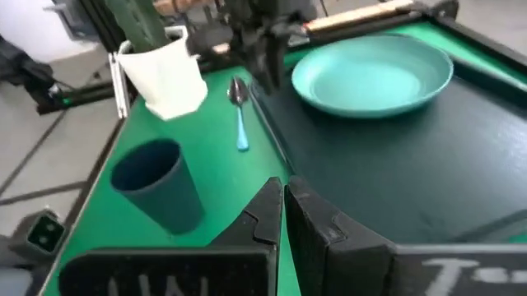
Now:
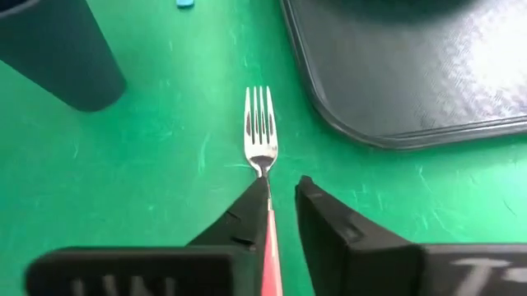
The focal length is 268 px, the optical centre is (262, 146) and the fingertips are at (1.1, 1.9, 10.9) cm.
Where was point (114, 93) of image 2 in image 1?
[197, 219]
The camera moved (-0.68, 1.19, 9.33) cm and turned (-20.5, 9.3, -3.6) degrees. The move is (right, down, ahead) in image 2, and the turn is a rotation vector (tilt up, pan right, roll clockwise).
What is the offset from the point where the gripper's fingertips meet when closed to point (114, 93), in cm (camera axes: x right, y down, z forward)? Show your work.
Same point in image 1: (197, 219)
Lens distortion: small
With the camera's turn undone = (197, 219) rotated by (20.5, -9.3, 3.6) degrees = (149, 117)
Disparity in x = 149 − 114 = 35 px
Pixels from centre = 149 − 262 = -113 px
Depth = (focal length × move right − pixels from centre × move ahead) / disparity = (268 × (-0.68) − (-113) × 9.33) / 35 = (-182.24 − (-1054.29)) / 35 = 872.05 / 35 = 24.9 cm
Right of the camera = (x − centre x) × depth / focal length = (114 − 262) × 24.9 / 268 = -13.8 cm
Down from the camera = (y − centre y) × depth / focal length = (93 − 146) × 24.9 / 268 = -4.9 cm
Offset = (right, down, depth) − fingertips = (-13.8, -4.9, 24.9) − (1.1, 1.9, 10.9) = (-14.9, -6.8, 14.0) cm
Would closing now pinch that exact spot? no
